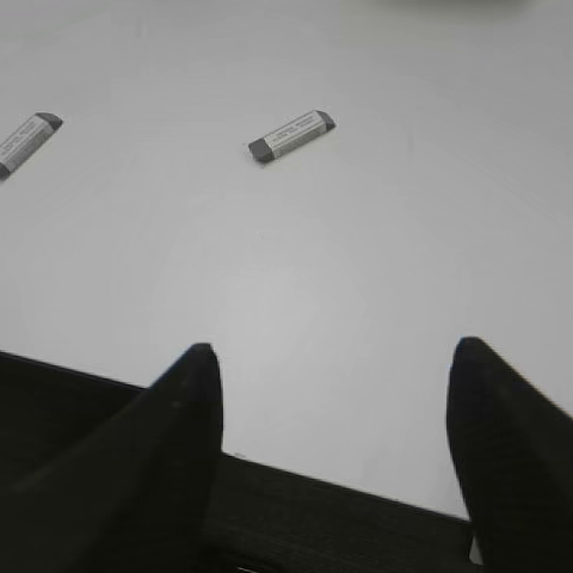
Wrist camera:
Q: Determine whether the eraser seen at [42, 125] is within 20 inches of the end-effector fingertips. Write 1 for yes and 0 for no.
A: 1
